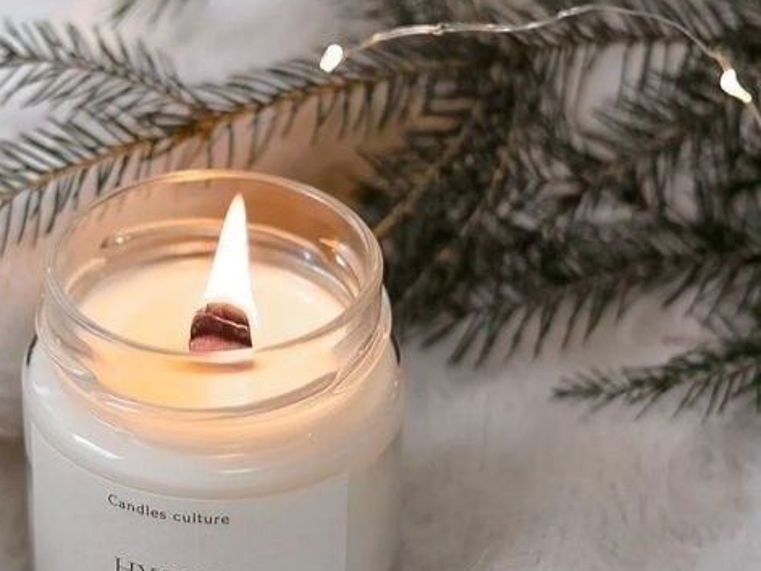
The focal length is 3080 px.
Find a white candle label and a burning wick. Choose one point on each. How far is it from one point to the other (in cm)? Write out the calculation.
White candle label: at (188, 568), depth ≈ 56.8 cm
Burning wick: at (227, 291), depth ≈ 58.1 cm
Gap in the image plane ≈ 5.2 cm
Depth gap = 58.1 - 56.8 = 1.3 cm
Total distance = √(gap in the image plane² + depth gap²) = √(5.2² + 1.3²) = 5.4 cm
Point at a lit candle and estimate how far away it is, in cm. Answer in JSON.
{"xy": [214, 434], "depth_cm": 55.8}
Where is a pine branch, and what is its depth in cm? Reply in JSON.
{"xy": [142, 120], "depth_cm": 63.4}
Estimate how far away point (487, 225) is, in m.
0.653
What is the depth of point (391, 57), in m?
0.650
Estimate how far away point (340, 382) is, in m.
0.567
